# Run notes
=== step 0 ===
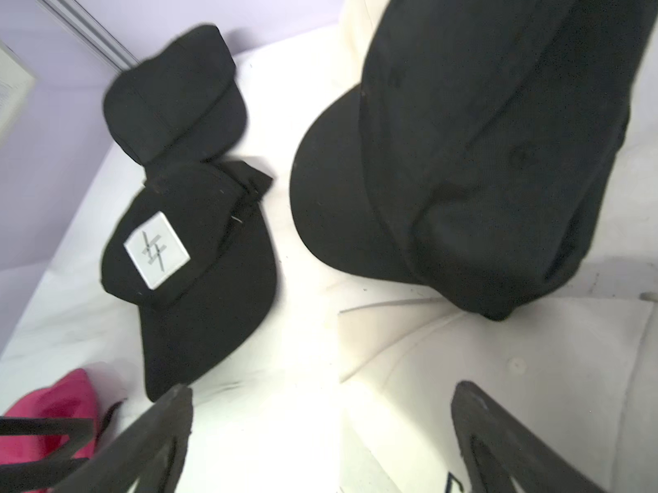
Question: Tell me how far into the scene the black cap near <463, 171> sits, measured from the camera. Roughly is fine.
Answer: 106 mm.

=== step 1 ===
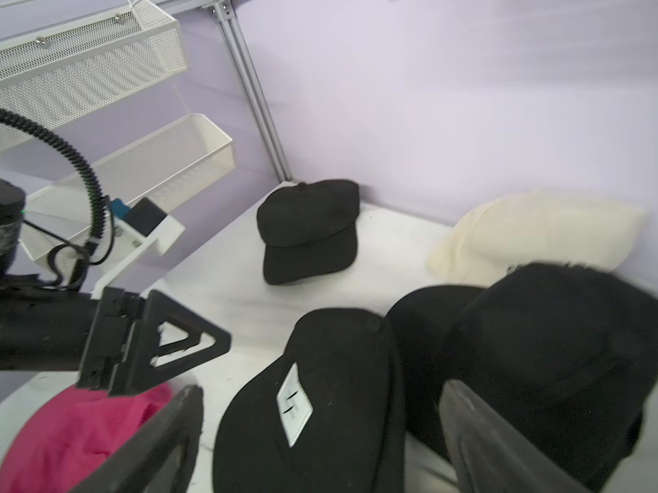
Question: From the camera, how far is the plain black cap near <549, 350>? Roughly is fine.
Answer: 192 mm.

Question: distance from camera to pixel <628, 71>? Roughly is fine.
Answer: 263 mm.

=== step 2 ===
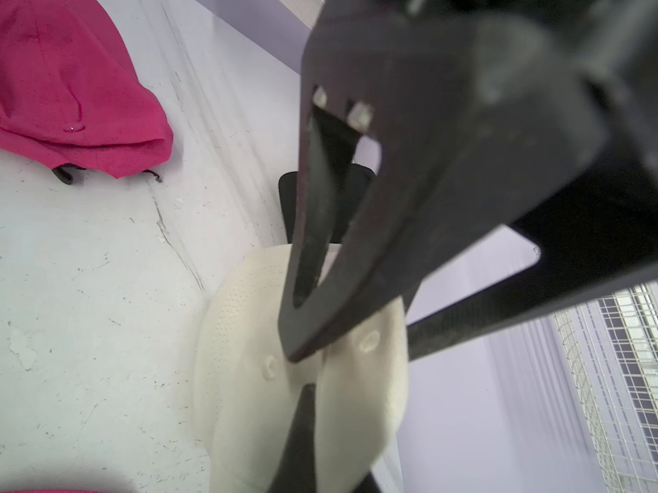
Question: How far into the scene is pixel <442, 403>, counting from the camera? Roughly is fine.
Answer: 538 mm.

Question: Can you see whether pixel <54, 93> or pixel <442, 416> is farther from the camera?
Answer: Pixel <442, 416>.

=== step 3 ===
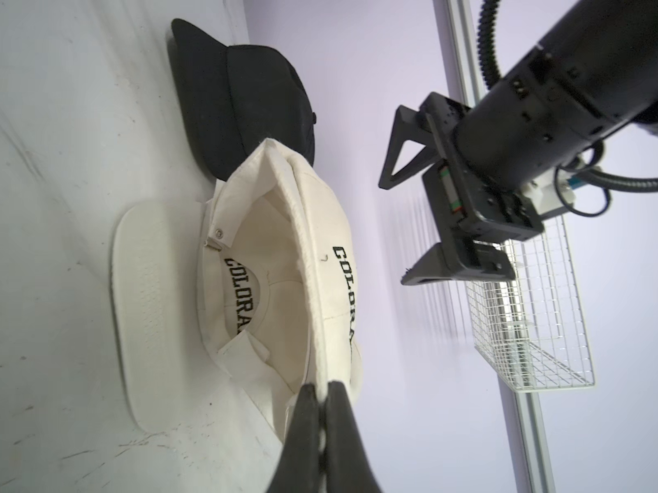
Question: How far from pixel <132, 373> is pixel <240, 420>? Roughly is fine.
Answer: 164 mm.

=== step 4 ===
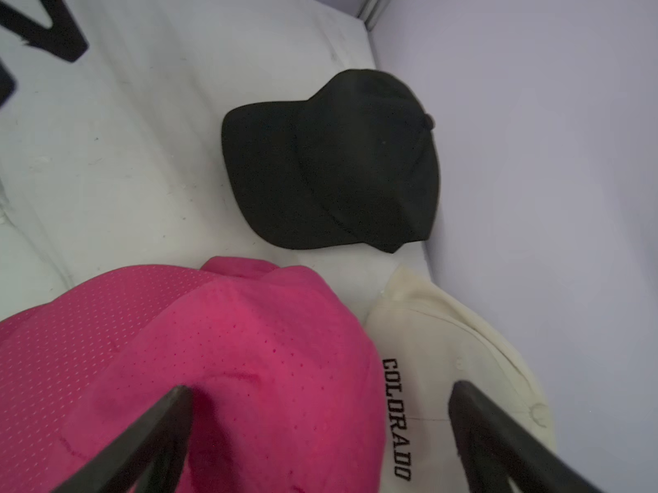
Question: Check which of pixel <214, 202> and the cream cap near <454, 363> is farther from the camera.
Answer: Pixel <214, 202>.

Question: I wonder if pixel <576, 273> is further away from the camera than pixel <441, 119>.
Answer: No.

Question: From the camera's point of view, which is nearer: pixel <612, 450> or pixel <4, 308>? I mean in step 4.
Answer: Pixel <4, 308>.

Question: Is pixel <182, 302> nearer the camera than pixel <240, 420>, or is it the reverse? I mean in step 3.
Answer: Pixel <182, 302>.

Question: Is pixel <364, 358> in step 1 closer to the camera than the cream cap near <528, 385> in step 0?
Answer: No.

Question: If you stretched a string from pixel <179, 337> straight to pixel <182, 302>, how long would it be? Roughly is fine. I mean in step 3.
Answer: 30 mm.

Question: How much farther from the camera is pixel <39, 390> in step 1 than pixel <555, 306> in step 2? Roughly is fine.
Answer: 375 mm.

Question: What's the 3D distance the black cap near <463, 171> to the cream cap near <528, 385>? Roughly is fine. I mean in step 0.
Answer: 85 mm.

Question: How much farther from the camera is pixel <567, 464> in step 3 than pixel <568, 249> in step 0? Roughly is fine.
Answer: 363 mm.

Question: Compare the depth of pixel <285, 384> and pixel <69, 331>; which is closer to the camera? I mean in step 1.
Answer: Pixel <69, 331>.

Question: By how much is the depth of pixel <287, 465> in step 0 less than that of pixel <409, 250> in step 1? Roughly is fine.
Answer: 266 mm.

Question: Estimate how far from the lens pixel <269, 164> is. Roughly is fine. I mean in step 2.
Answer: 485 mm.

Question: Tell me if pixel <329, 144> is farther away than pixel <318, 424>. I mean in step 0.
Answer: Yes.

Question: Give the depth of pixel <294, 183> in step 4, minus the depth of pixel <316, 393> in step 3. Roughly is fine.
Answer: 206 mm.

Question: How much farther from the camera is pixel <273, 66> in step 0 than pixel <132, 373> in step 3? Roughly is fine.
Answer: 161 mm.

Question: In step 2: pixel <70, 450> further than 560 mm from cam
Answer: No.

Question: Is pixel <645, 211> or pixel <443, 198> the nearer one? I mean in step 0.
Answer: Pixel <443, 198>.

